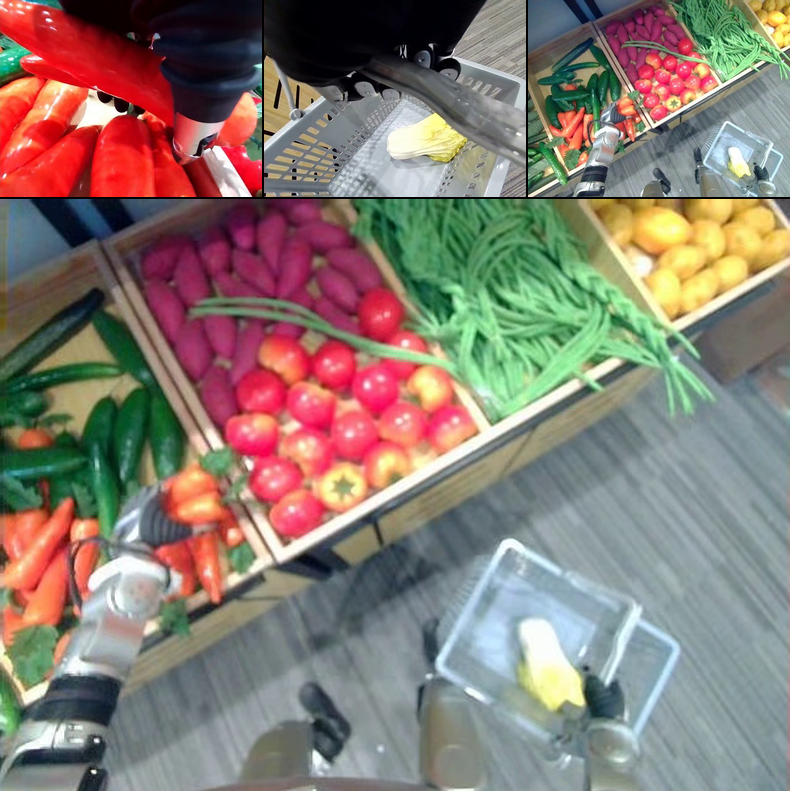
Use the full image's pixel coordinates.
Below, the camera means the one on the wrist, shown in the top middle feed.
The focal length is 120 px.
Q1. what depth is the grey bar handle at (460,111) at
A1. 2.7 inches

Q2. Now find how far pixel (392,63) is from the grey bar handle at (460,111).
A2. 1.8 inches

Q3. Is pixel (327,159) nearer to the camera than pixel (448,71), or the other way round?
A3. pixel (448,71)

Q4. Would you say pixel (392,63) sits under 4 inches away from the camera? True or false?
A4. true

